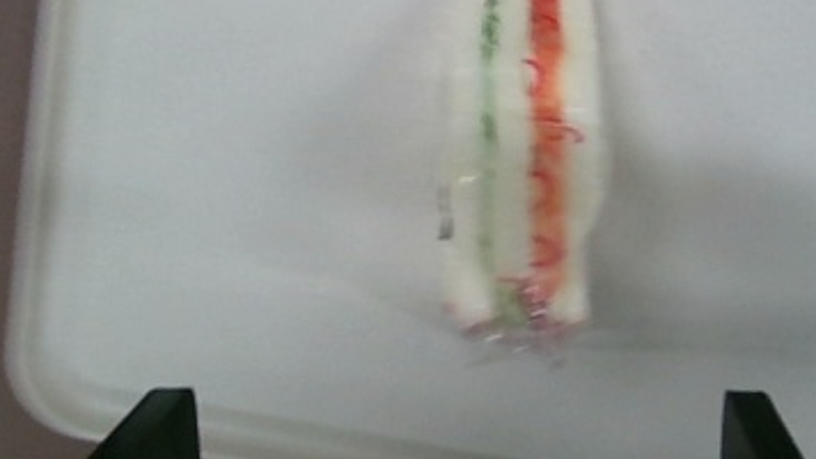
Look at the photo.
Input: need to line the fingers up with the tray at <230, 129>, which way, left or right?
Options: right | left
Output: left
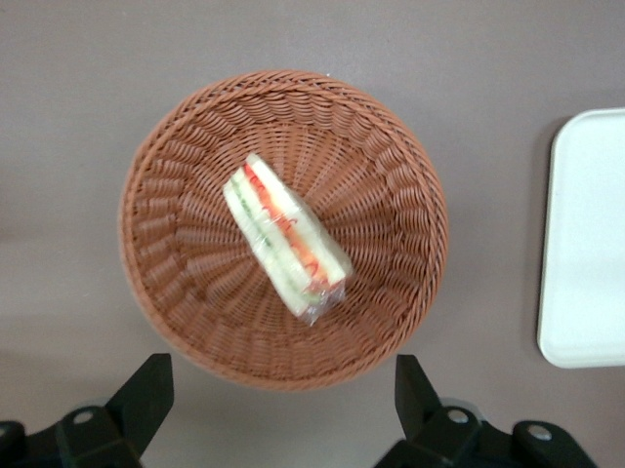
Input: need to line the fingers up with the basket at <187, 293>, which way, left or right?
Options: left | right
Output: left
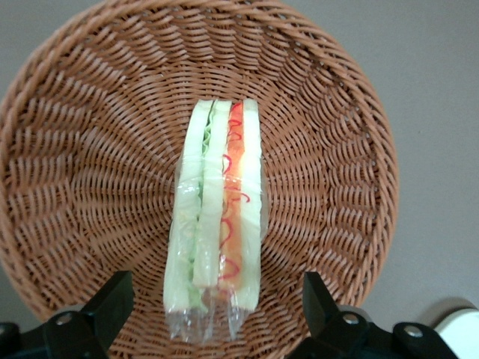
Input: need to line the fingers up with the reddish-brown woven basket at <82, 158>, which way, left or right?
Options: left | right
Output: left
